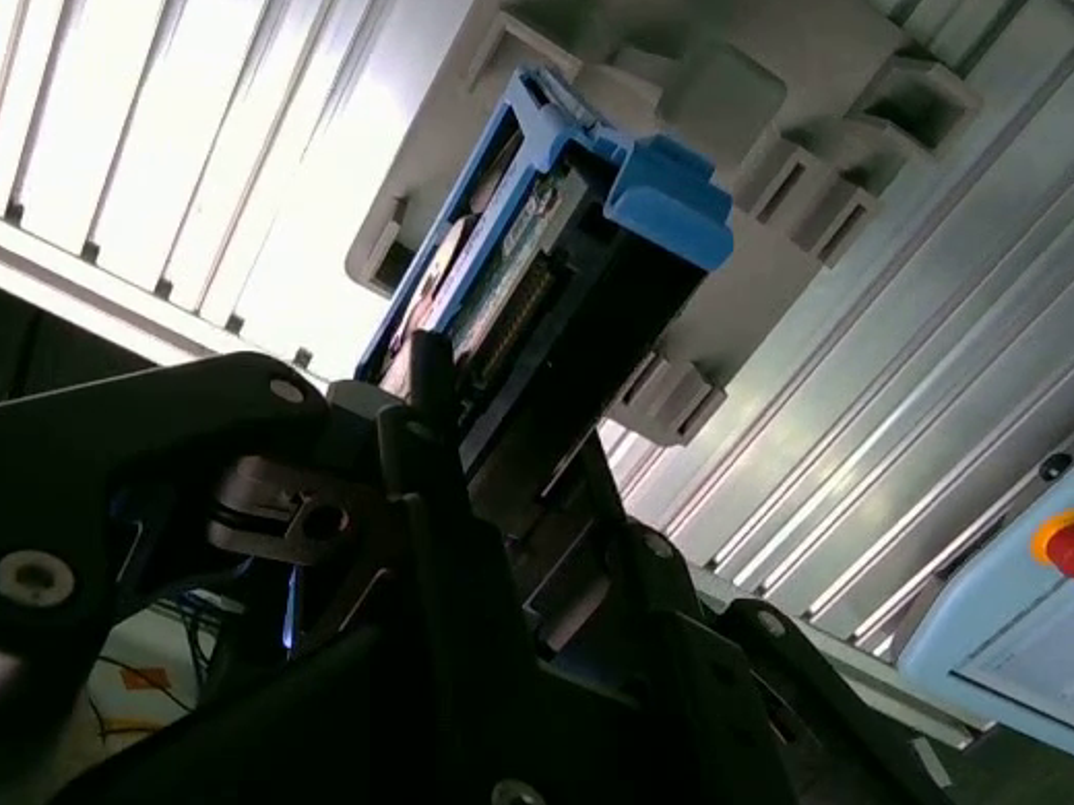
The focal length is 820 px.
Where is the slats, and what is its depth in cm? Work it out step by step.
Position in the image: (87, 112)
Endpoints: (47, 96), (122, 121)
Apparent size = √((122 − 47)² + (121 − 96)²) = 79 px
True size ≈ 3.5 cm
Distance = focal length × true size / apparent size = 820 × 3.5 / 79 = 36.3 cm
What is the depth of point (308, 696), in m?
0.08
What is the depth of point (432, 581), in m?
0.09
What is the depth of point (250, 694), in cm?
7.5
